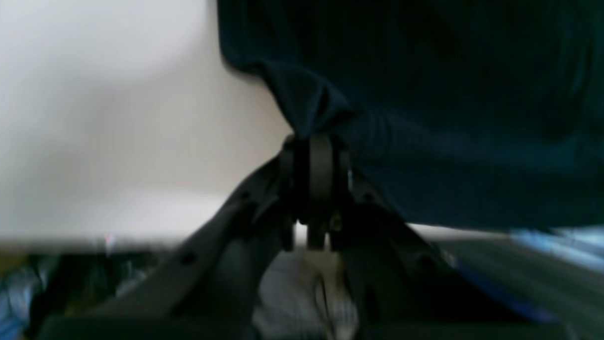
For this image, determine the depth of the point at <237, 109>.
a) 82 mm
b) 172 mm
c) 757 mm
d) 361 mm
b)

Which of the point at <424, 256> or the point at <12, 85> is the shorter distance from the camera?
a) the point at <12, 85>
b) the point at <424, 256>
b)

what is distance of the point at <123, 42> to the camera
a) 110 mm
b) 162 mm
b)

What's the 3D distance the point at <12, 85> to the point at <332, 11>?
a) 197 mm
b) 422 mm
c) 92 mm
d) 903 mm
a)

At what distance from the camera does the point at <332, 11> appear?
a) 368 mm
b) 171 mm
b)

